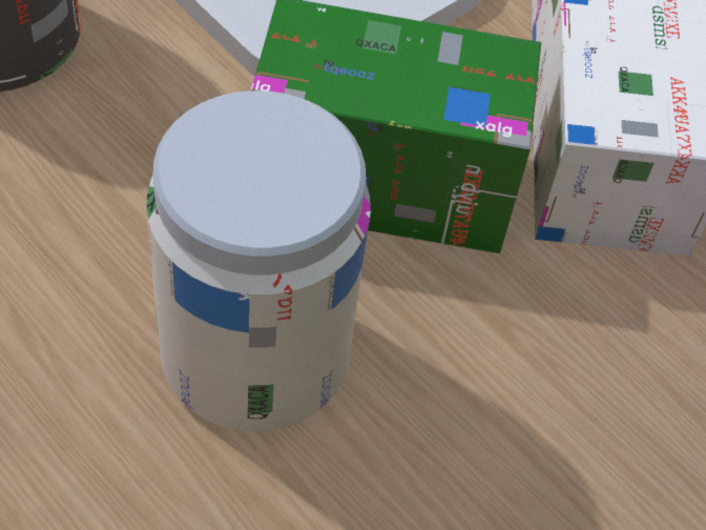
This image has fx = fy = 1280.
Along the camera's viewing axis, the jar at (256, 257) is 17 in out.
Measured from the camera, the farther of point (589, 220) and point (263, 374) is point (589, 220).
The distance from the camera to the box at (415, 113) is 21 in.
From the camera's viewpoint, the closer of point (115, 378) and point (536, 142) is point (115, 378).
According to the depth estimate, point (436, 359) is 22 in from the camera.
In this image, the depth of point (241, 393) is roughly 19 in.
